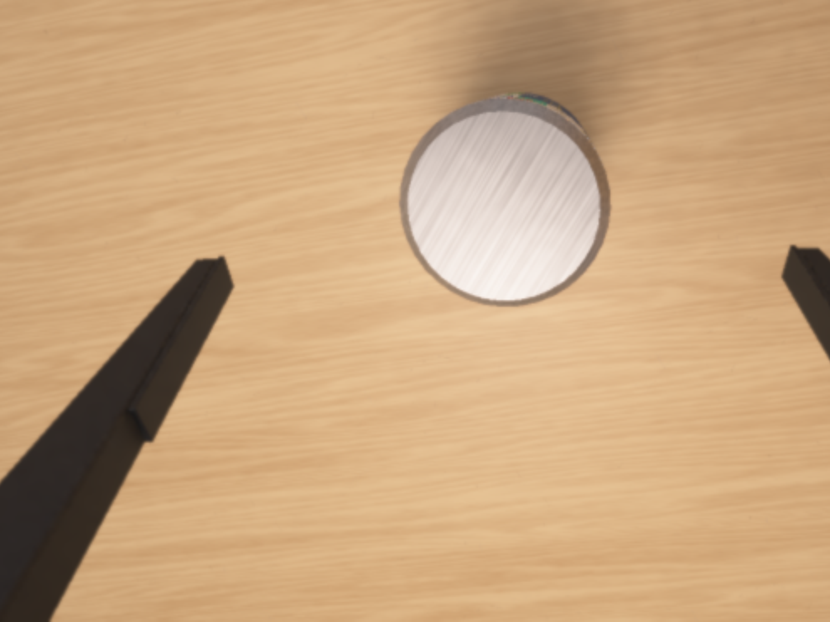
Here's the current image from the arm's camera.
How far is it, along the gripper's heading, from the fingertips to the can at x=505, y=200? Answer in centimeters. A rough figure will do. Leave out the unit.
10
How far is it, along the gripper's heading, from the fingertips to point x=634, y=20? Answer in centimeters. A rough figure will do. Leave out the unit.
22
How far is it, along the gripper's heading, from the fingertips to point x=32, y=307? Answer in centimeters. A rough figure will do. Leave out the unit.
19
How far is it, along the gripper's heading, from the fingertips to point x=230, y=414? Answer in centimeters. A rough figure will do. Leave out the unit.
16
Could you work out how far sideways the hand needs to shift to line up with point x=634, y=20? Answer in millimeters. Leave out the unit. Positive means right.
65
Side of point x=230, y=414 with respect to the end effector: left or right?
left
